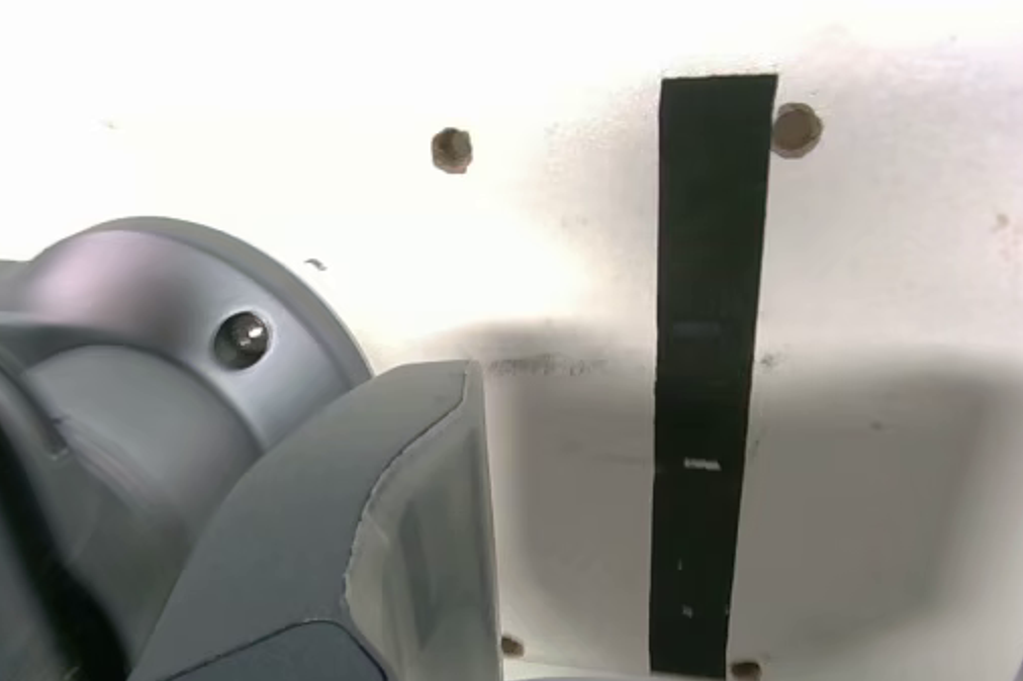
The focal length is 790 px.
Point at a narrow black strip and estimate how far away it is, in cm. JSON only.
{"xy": [706, 360], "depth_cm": 16.6}
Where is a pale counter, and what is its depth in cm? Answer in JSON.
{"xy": [320, 77], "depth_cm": 15.6}
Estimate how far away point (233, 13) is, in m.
0.153
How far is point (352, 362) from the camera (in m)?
0.181
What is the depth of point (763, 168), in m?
0.145
